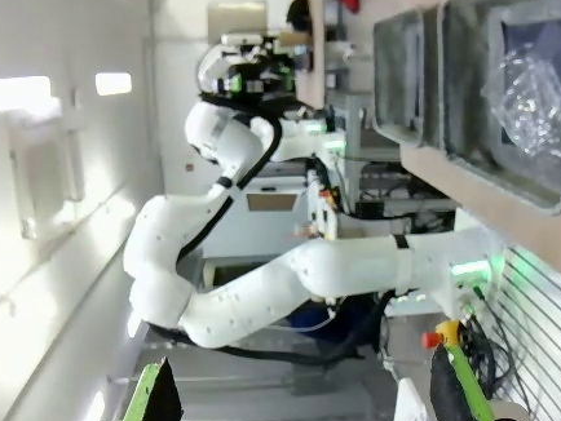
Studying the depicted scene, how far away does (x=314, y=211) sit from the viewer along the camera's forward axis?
2.919m

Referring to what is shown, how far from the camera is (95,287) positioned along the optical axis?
334.1 cm

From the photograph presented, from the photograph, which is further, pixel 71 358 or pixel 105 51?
pixel 105 51

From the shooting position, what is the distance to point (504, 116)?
539 millimetres

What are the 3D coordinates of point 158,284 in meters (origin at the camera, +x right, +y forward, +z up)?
(-0.241, 0.905, -0.144)

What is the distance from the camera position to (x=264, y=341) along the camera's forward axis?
4.074 m

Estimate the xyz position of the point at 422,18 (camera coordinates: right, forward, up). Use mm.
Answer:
(202, 627, 279)

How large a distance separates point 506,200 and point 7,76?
2.574 m

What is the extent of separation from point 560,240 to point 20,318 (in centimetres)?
258.5

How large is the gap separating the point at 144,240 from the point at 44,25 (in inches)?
96.42

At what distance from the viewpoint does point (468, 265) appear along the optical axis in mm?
890

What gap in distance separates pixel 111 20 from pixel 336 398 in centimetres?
386.5

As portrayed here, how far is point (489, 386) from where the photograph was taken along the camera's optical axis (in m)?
0.858

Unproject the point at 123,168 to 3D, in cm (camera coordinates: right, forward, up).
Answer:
(-141.2, 411.7, 38.9)

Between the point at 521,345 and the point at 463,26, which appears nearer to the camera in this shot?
the point at 463,26

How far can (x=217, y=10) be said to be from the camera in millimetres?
4932

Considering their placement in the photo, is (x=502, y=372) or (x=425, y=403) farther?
(x=425, y=403)

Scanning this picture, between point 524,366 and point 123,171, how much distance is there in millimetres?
3890

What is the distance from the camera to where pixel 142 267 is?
934mm

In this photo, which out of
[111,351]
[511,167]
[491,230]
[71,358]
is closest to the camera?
[511,167]

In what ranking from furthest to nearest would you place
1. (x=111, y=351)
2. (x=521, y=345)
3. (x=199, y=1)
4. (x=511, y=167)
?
(x=199, y=1), (x=111, y=351), (x=521, y=345), (x=511, y=167)

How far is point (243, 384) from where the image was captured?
392.2cm

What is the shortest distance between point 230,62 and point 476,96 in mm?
512
